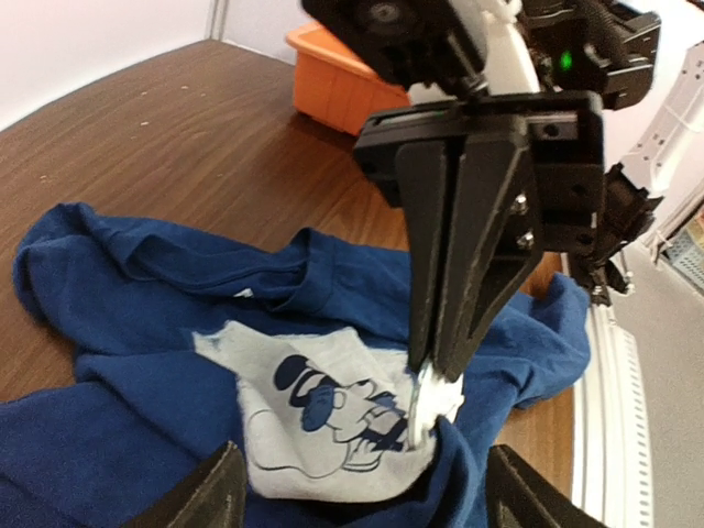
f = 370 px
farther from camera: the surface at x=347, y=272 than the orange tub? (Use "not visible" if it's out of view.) no
